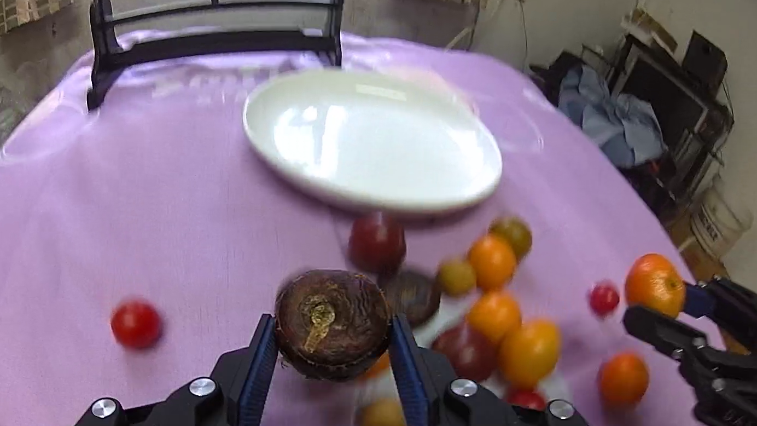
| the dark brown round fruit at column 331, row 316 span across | 4 cm |
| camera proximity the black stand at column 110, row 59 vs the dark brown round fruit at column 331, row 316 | The dark brown round fruit |
